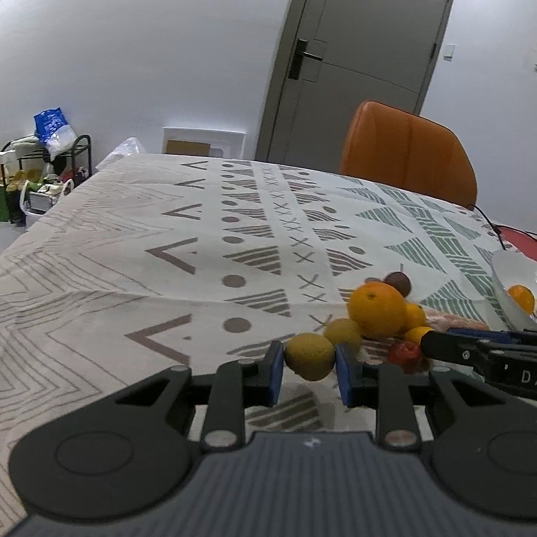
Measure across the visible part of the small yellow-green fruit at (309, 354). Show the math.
True size ≈ 2.4 cm
Opposite edges: (309, 332), (309, 381)
Size in pixels = 381 − 332 = 49 px
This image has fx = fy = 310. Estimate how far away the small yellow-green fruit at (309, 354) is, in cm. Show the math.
Depth = focal length × true size ÷ size in pixels = 310 × 2.4 ÷ 49 = 15.2 cm
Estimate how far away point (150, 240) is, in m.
0.24
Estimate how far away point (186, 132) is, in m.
1.41
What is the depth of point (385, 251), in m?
0.33
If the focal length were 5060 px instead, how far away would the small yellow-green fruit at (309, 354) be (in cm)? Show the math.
Depth = focal length × true size ÷ size in pixels = 5060 × 2.4 ÷ 49 = 247.8 cm
